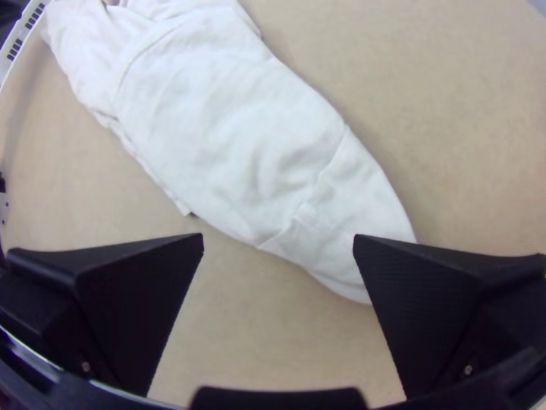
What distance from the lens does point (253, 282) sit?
6.90 inches

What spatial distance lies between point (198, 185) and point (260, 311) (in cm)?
9.6

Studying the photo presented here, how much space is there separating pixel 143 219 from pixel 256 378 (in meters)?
0.16

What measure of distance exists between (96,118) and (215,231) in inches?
6.74

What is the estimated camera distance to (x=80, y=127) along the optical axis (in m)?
0.22

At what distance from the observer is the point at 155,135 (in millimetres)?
161

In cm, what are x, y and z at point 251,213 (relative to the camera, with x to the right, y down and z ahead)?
(-1.2, 0.5, 14.7)

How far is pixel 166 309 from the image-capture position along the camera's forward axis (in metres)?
0.08

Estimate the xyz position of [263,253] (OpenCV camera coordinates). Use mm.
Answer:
(-6, 33, 174)

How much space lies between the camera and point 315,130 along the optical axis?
137 millimetres

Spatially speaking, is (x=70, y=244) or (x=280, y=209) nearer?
(x=280, y=209)

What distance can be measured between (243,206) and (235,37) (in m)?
0.12

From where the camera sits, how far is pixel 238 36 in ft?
0.51

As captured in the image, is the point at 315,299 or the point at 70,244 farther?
the point at 70,244

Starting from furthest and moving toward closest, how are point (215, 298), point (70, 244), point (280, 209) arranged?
point (70, 244) > point (215, 298) > point (280, 209)

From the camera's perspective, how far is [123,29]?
0.18 m

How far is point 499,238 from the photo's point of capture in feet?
0.46

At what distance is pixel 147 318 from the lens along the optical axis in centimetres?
6.9

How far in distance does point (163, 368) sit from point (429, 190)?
0.26 meters

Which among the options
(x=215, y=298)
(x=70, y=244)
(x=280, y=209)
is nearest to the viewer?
(x=280, y=209)

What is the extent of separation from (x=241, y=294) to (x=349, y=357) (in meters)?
0.09

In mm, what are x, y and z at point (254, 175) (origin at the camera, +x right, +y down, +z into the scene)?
(-10, -17, 144)

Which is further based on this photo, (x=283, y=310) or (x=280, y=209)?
(x=283, y=310)
